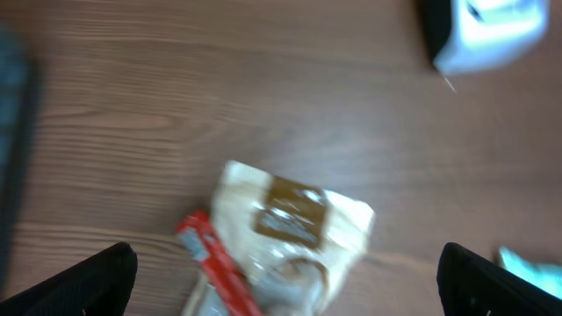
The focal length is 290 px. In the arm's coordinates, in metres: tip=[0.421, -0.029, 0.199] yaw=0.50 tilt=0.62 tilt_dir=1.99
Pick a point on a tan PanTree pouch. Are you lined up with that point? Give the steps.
Tan PanTree pouch: at (293, 228)
Spot straight below the gripper: (270, 224)
Gap right in the picture ≈ 0.023 m
Gap up in the picture ≈ -0.004 m
Picture right, in the arm's axes = (cos(yaw), sin(yaw)) = (cos(0.50), sin(0.50)) = (0.878, 0.479)
Picture up, in the arm's axes = (-sin(yaw), cos(yaw)) = (-0.479, 0.878)
Move = gap right × picture right + gap up × picture up = 0.023 × (0.878, 0.479) + (-0.004) × (-0.479, 0.878) = (0.022, 0.008) m
Target = tip + move = (0.421, -0.029) + (0.022, 0.008) = (0.443, -0.021) m
Distance to move = √(0.022² + 0.008²) = 0.023 m
Lined up (within 0.02 m)? 0.023 ≥ 0.02, so no
